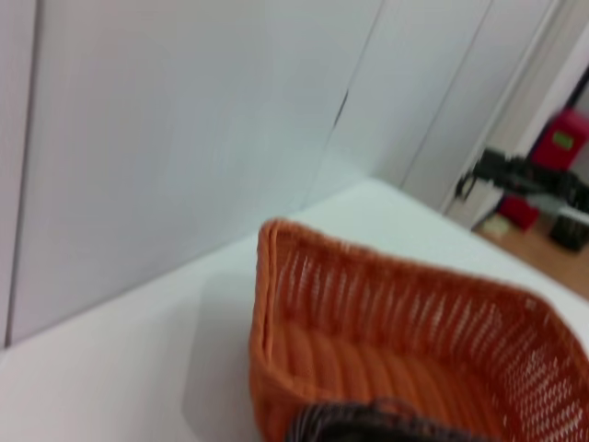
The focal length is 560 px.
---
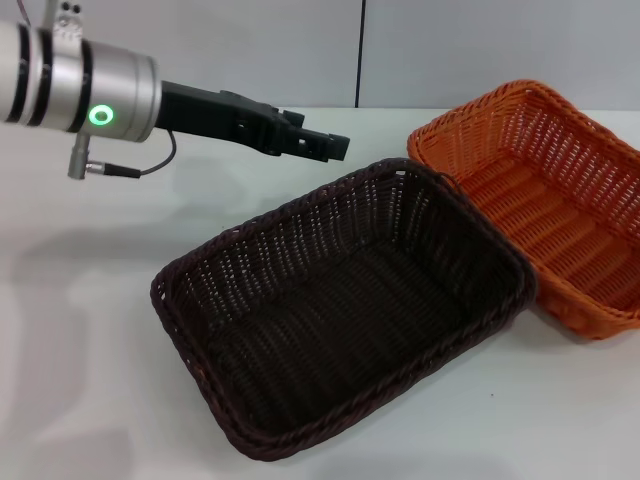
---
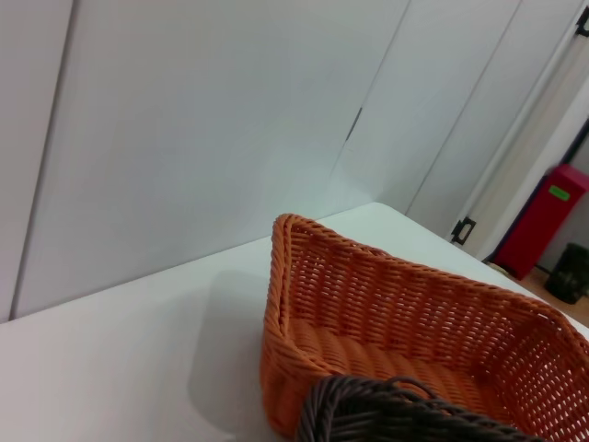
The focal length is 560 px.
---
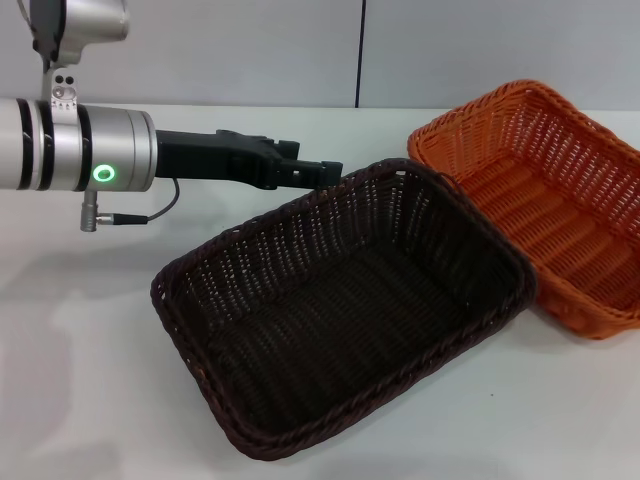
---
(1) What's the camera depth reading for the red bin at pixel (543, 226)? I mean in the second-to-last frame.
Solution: ~255.7 cm.
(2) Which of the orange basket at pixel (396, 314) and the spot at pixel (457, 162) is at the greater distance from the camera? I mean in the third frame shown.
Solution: The spot at pixel (457, 162).
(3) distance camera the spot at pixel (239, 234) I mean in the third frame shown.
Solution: ~60.2 cm.
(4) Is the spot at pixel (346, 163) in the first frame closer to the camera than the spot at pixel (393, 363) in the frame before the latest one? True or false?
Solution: False.
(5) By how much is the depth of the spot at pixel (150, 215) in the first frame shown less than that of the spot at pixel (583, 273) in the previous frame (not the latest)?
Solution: 213.0 cm.
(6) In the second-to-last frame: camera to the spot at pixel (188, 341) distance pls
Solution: ~45.6 cm.
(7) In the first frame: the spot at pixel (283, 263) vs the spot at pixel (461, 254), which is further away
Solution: The spot at pixel (461, 254).
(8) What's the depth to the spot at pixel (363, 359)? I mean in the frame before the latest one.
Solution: ~51.2 cm.
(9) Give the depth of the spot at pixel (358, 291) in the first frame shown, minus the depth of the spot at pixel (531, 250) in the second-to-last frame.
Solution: -208.2 cm.
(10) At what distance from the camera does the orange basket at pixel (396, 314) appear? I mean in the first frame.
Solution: ~55.2 cm.
